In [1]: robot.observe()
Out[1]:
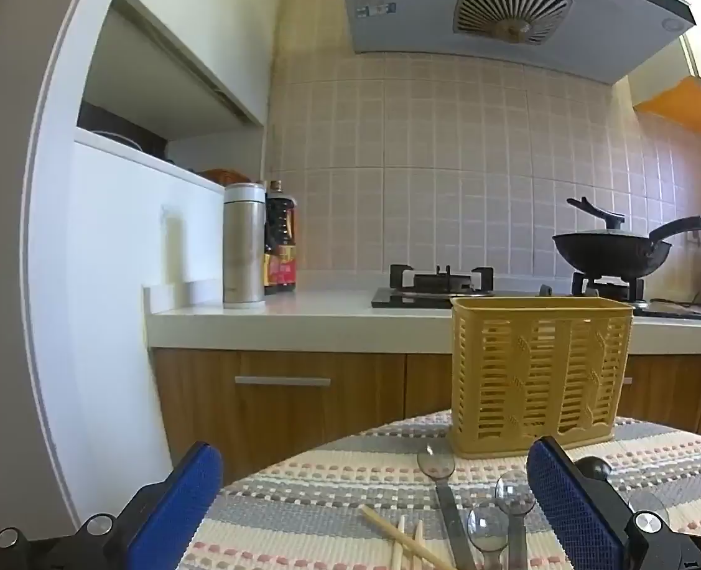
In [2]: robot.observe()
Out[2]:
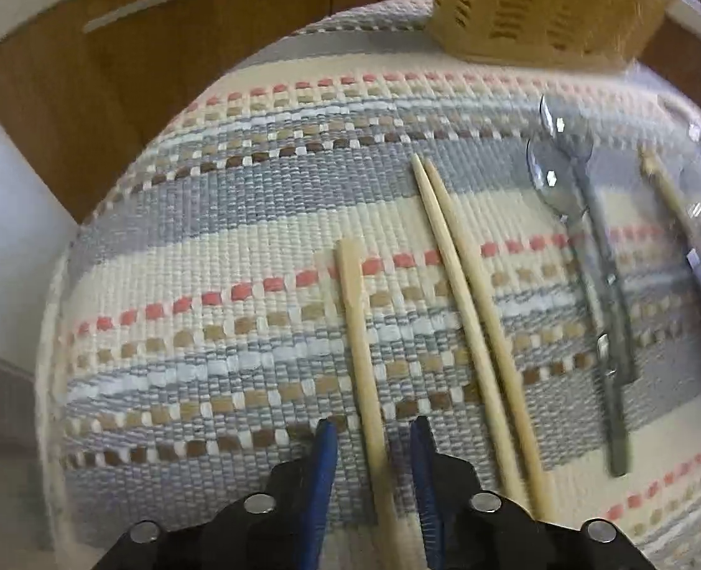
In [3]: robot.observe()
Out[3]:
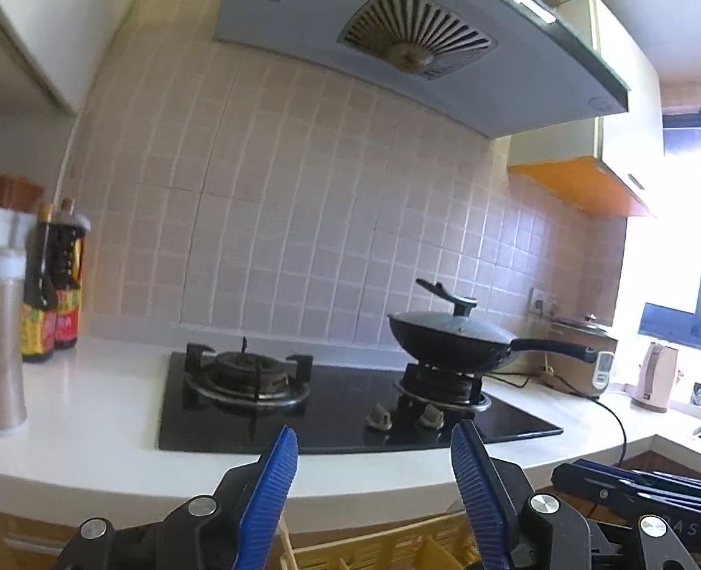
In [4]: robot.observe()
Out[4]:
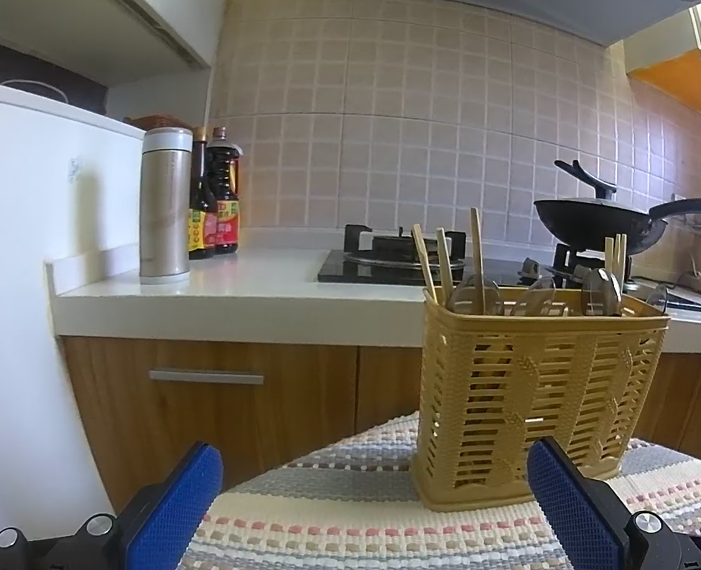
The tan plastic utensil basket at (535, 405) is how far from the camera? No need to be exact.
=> 0.21 meters.
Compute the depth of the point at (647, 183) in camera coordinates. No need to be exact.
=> 0.93 meters.
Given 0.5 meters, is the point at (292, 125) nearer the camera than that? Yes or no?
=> No.
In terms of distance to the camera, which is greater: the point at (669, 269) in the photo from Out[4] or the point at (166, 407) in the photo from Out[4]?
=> The point at (669, 269) in the photo from Out[4].
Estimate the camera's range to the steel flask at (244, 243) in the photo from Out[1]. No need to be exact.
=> 0.59 meters.
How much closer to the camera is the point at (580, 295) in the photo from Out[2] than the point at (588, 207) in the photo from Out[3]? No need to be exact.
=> 1.14 meters.
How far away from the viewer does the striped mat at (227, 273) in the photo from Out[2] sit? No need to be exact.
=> 0.15 meters.
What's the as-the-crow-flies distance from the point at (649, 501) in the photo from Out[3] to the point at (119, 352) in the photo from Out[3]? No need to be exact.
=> 0.83 meters.
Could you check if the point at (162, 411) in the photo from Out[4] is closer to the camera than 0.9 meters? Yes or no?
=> Yes.
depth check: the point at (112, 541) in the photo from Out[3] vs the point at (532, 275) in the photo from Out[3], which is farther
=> The point at (532, 275) in the photo from Out[3].
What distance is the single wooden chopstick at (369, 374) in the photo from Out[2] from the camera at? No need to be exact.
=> 0.13 meters.
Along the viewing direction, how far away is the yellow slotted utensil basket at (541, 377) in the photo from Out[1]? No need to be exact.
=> 0.31 meters.
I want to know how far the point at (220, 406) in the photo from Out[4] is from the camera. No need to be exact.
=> 0.42 meters.
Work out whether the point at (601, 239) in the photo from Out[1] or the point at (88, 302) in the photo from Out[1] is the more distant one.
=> The point at (601, 239) in the photo from Out[1].
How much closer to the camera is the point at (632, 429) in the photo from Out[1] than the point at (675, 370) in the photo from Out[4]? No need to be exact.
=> 0.10 meters.
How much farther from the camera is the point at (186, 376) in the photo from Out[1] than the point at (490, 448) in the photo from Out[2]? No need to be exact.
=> 0.42 meters.
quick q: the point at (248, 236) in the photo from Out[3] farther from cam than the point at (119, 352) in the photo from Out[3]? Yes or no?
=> Yes.
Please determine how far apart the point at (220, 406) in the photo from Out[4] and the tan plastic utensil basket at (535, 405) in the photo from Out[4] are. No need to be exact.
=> 0.35 meters.
